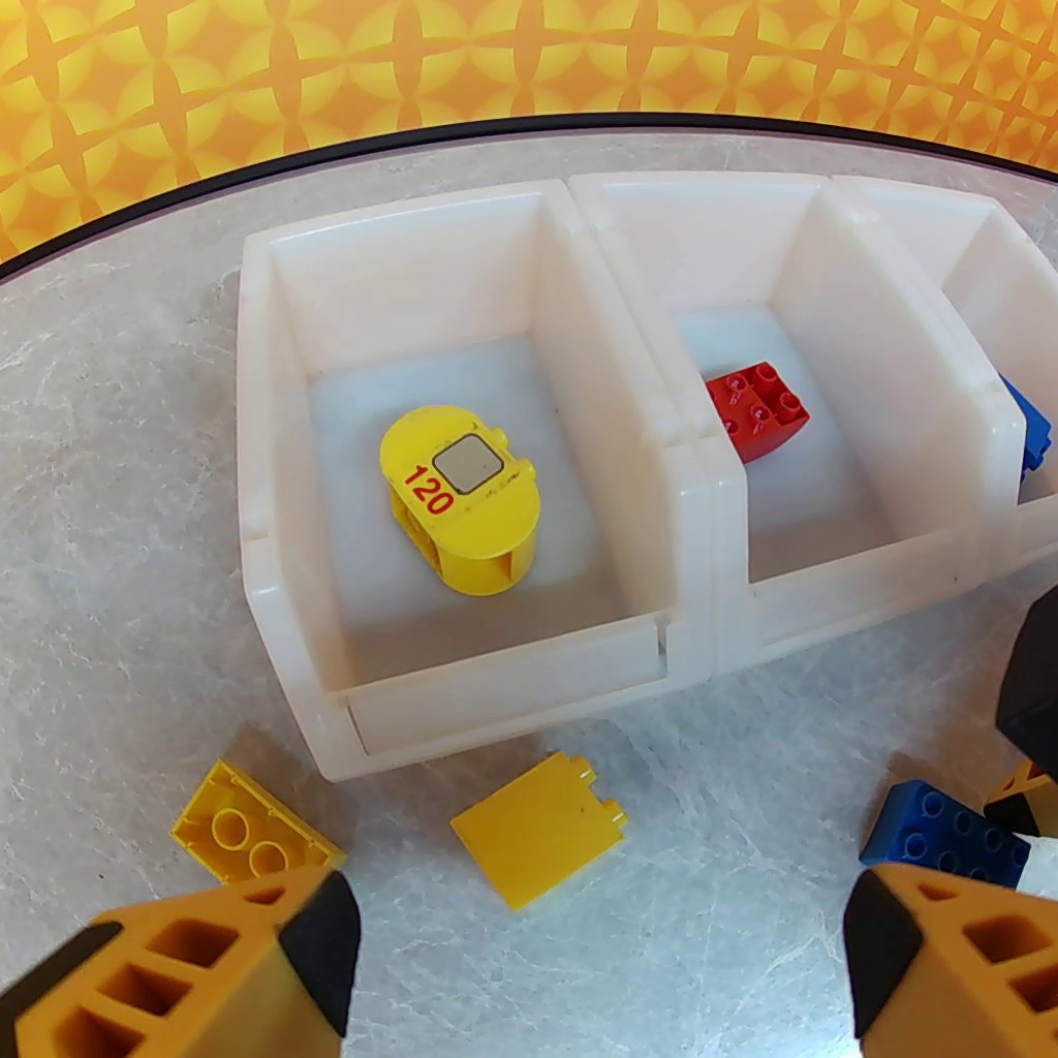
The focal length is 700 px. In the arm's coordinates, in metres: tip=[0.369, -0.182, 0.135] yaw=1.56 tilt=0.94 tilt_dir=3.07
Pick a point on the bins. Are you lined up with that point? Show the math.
Bins: at (696, 485)
Where the gripper would land if lowered straight down: (519, 874)
Error right in the picture ≈ 0.043 m
Error up in the picture ≈ 0.095 m
Picture right, in the arm's axes = (cos(yaw), sin(yaw)) = (cos(1.56), sin(1.56)) = (0.011, 1.000)
Picture up, in the arm's axes = (-sin(yaw), cos(yaw)) = (-1.000, 0.011)
Move = error right × picture right + error up × picture up = 0.043 × (0.011, 1.000) + 0.095 × (-1.000, 0.011) = (-0.095, 0.044) m
Target = tip + move = (0.369, -0.182) + (-0.095, 0.044) = (0.274, -0.138) m
Length of the move = √((-0.095)² + 0.044²) = 0.105 m
Lined up (within 0.02 m)? 0.105 ≥ 0.02, so no
